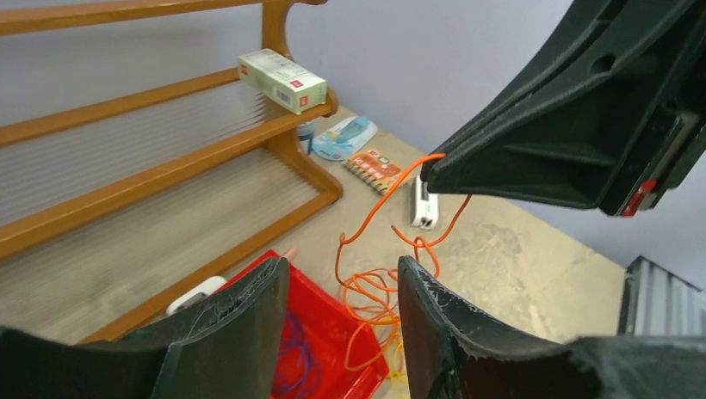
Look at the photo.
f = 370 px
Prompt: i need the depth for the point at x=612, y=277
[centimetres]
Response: 59.5 centimetres.

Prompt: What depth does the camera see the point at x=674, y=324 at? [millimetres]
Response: 539 millimetres.

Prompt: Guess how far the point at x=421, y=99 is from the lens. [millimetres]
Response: 733 millimetres.

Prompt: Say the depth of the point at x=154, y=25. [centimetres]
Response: 47.1 centimetres.

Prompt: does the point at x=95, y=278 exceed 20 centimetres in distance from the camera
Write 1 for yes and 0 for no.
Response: 1

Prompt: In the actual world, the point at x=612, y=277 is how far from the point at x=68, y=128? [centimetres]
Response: 78.2 centimetres.

